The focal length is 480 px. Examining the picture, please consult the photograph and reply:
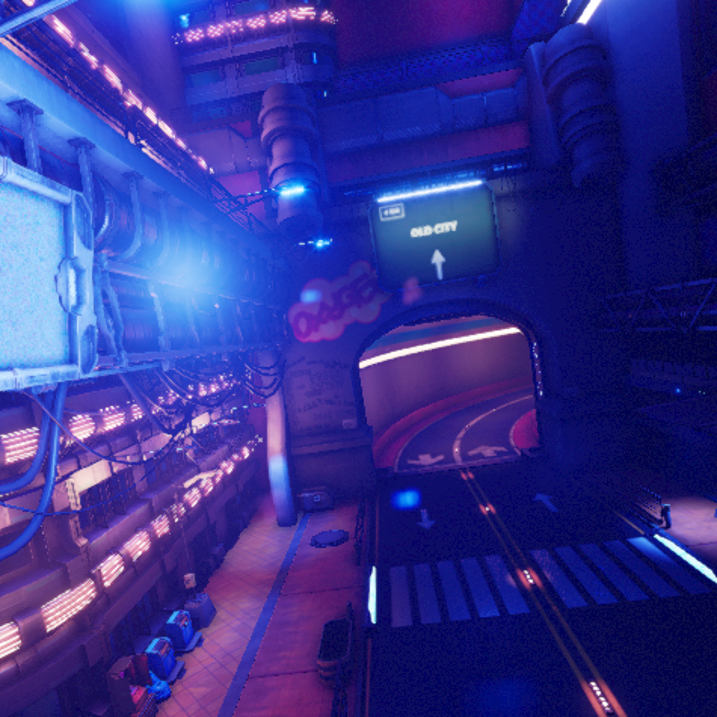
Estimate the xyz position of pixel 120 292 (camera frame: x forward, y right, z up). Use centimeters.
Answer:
(1324, -652, 178)

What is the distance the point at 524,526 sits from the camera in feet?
79.0

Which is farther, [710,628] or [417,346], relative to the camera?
[417,346]

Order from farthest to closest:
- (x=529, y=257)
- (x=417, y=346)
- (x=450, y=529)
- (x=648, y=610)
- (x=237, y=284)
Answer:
(x=417, y=346) > (x=529, y=257) > (x=450, y=529) > (x=237, y=284) > (x=648, y=610)

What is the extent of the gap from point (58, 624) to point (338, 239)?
81.1 feet

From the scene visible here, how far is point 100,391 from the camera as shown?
1683cm

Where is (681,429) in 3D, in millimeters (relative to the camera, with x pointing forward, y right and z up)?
(25354, 16906, -3782)

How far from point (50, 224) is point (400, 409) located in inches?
1829

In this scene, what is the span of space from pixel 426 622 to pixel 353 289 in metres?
20.1

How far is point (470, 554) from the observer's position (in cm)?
2191

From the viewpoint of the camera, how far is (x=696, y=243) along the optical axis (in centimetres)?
2735

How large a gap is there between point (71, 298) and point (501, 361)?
65.2 meters

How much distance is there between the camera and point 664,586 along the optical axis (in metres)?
17.4

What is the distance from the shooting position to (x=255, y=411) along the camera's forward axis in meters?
34.1

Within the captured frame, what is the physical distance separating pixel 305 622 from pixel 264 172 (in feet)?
90.2

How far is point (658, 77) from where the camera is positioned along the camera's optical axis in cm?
2767

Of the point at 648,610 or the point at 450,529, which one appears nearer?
the point at 648,610

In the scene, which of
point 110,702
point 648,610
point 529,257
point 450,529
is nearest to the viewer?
point 110,702

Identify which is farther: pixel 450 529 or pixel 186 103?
pixel 186 103

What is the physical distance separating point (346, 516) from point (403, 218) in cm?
1854

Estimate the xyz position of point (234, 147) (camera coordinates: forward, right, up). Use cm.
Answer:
(3267, -820, 1389)

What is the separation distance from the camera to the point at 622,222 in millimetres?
29994

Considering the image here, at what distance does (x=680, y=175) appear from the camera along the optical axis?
2636 centimetres
